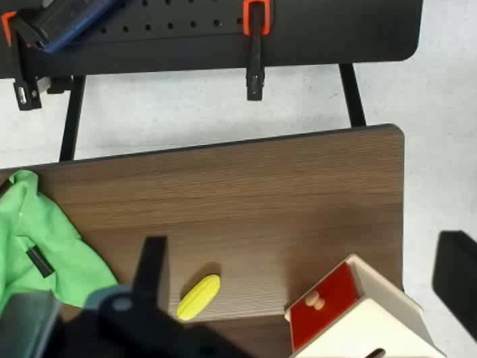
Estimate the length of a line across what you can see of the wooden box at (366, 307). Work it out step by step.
Actual span: about 17.8 cm
Opposite edges: (287, 307), (420, 308)
Span in pixels = sqrt((420 - 287)^2 + (308 - 307)^2) = 133 px
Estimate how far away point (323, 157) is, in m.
0.630
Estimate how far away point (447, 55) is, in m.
1.186
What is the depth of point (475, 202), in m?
1.332
